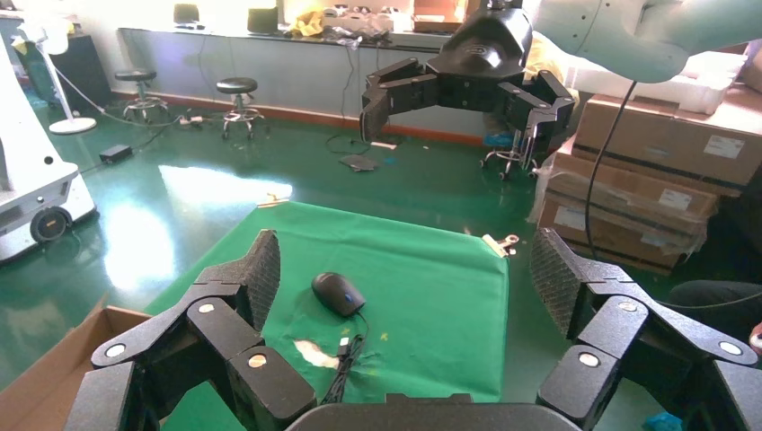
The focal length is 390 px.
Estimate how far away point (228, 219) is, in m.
2.573
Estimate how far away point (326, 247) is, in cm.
80.5
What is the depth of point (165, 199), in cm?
275.0
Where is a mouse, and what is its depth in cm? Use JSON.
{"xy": [338, 293], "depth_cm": 65.8}
